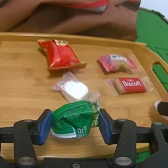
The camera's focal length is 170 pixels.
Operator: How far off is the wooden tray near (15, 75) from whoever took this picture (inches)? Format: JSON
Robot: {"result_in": 9.7}
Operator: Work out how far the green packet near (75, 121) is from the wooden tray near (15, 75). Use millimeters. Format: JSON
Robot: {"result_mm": 150}
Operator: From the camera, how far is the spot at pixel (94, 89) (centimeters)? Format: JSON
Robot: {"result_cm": 26.2}
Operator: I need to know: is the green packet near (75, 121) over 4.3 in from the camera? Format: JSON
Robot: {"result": true}
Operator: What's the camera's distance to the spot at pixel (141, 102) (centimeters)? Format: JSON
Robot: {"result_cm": 26.2}
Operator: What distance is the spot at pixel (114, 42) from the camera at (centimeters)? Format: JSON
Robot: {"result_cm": 36.3}
